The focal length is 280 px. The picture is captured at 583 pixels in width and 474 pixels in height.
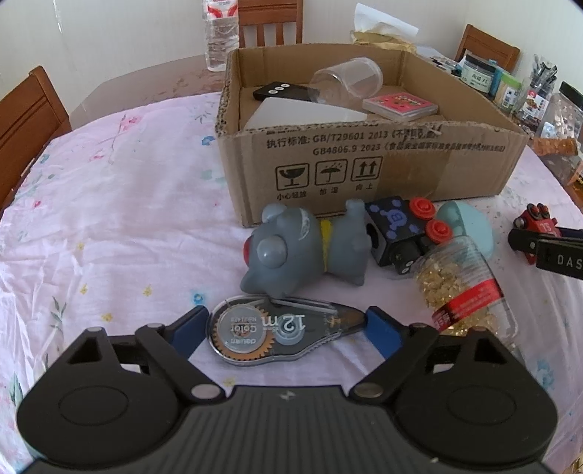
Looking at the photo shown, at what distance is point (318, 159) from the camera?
0.16m

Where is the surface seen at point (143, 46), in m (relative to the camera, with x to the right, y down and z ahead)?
(-0.653, -0.853, 0.882)

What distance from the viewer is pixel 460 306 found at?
4.64 inches

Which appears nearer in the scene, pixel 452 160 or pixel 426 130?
pixel 426 130

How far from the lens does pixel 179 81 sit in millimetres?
403

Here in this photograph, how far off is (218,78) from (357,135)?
362mm

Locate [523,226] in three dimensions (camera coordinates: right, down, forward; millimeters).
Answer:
(198, -11, 175)

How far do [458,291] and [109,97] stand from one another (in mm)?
597

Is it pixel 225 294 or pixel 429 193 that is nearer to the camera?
pixel 225 294

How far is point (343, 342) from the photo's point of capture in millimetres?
143

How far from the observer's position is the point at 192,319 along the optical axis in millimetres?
120

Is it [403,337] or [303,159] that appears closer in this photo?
[403,337]

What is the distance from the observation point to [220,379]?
129 mm

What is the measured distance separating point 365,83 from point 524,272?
256 millimetres

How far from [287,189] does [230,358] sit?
0.340ft

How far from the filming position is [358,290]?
0.540 ft

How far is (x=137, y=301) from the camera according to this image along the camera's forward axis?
156 millimetres

